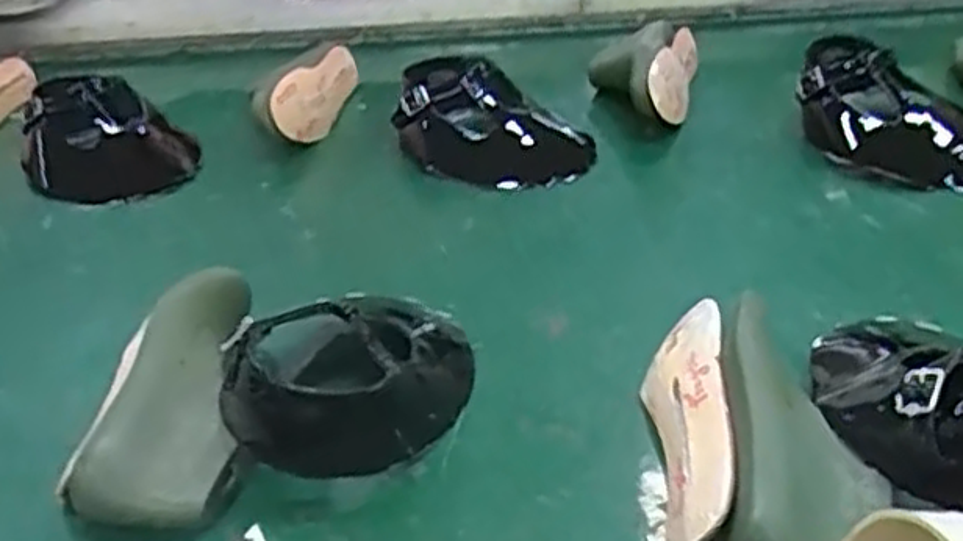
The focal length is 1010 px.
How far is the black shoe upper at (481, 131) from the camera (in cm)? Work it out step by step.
Endpoints: (399, 99), (596, 153)
Real size: about 16.7 cm
Size in pixels = sqrt((596 - 399)^2 + (153 - 99)^2) = 204 px
Depth = focal length * real size / size in pixels = 1010 * 16.7 / 204 = 82.7 cm
